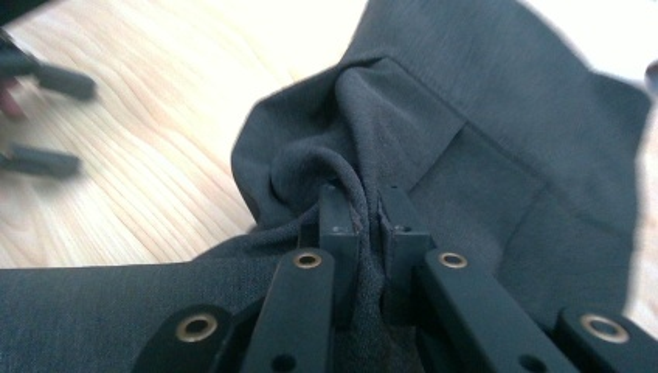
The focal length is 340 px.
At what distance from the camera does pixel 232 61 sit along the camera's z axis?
1.018ft

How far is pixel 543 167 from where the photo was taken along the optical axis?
20.7 cm

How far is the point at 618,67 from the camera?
10.62 inches

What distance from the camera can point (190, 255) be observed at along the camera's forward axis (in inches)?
8.81

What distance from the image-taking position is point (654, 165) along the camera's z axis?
0.227 m

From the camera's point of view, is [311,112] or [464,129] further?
[464,129]

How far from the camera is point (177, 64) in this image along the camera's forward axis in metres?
0.315

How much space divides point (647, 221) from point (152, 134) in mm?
356

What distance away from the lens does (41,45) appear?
34.7cm

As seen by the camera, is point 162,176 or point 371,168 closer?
point 371,168

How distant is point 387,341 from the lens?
0.084m

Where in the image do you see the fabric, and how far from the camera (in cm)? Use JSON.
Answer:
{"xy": [480, 140], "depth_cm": 20.2}

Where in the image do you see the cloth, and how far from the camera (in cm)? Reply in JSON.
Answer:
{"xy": [365, 202], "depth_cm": 9.9}

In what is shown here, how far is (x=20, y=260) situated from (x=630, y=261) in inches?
15.41

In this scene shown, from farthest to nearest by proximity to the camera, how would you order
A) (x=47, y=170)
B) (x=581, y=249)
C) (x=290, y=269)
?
(x=47, y=170), (x=581, y=249), (x=290, y=269)

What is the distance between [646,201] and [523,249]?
9.6 centimetres

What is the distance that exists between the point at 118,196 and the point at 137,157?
0.035 meters

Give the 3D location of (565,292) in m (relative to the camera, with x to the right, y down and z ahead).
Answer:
(0.132, 0.060, 0.187)

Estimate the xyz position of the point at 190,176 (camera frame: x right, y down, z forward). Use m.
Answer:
(-0.104, -0.007, 0.254)
